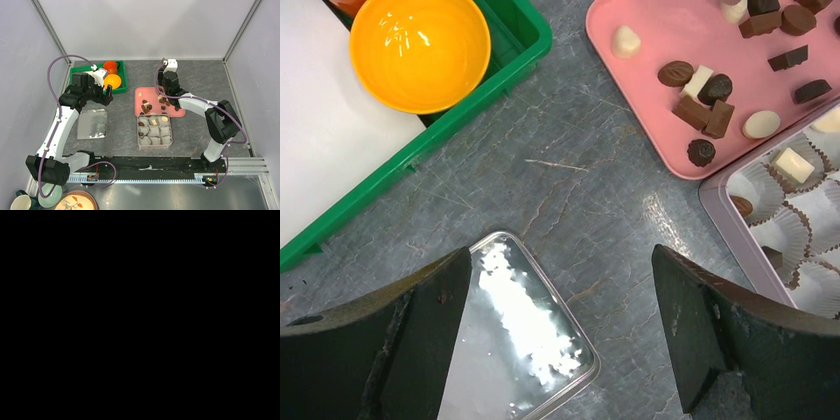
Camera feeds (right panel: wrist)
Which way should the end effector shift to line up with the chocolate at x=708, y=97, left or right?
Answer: Right.
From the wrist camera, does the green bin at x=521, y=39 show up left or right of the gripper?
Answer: Left.
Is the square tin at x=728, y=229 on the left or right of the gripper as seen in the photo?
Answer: Right.
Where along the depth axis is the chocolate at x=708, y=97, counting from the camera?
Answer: Roughly 360 mm.
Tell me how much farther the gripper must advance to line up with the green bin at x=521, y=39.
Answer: Roughly 279 mm.
